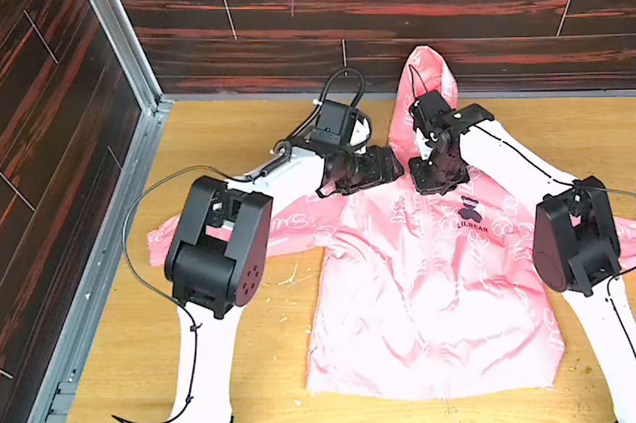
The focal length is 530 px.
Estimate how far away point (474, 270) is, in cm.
92.6
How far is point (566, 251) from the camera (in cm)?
63.8
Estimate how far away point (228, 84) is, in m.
1.247
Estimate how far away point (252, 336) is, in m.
0.892
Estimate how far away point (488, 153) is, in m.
0.737
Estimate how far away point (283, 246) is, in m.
0.966
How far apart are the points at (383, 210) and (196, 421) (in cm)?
49.3
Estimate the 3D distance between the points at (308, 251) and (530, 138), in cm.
53.0
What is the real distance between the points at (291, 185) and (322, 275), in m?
0.302
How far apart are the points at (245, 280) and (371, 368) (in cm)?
36.0
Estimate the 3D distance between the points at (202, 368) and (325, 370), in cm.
27.2
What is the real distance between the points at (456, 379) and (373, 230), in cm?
29.1
